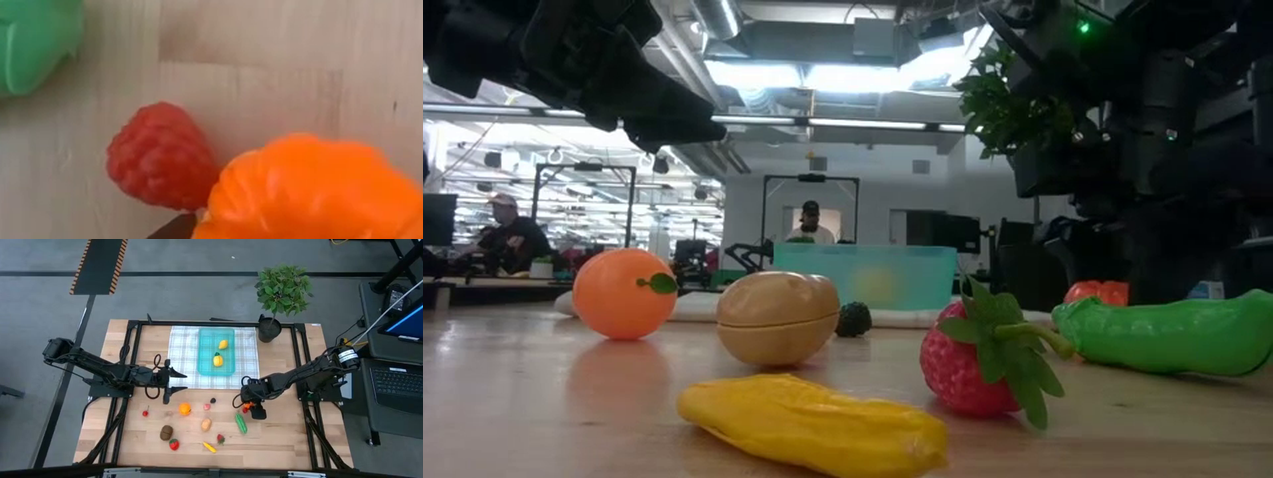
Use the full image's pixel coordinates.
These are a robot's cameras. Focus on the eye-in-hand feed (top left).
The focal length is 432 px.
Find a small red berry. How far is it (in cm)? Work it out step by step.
Pixel: (161, 155)
Edge pixels: (145, 202), (184, 109)
Apparent size = √((184 - 145)² + (202 - 109)²) = 101 px
True size ≈ 2.4 cm
Distance from the camera = focal length · true size / apparent size = 432 · 2.4 / 101 = 10.3 cm
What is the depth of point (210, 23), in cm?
11.3
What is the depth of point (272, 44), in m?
0.112
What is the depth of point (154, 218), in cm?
11.6
